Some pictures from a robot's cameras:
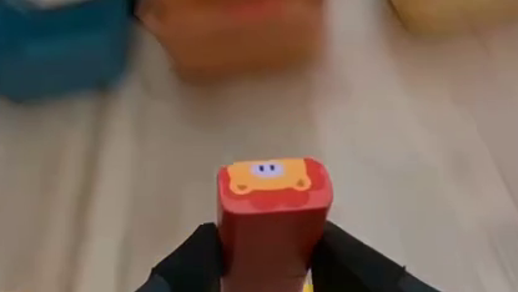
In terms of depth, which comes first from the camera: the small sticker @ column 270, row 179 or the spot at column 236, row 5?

small sticker @ column 270, row 179

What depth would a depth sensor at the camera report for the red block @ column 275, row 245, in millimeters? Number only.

92

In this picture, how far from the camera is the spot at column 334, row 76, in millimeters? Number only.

456

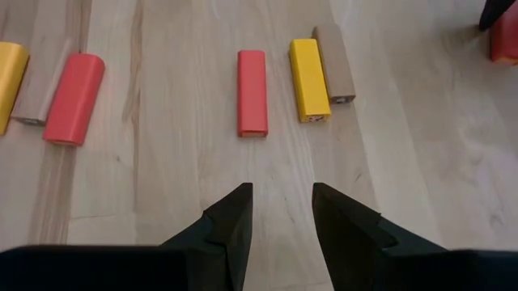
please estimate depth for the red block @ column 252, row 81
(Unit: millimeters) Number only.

219

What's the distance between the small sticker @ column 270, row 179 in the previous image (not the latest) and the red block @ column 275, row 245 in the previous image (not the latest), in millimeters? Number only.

15

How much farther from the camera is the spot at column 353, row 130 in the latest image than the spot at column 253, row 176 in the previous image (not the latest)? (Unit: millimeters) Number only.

139

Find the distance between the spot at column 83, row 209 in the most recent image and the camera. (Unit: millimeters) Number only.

192

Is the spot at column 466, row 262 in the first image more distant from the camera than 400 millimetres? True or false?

false

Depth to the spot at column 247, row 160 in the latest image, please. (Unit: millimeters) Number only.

213

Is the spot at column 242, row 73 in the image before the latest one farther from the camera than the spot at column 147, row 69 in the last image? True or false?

true

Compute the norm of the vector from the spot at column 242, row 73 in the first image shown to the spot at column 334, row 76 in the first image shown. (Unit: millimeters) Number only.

104

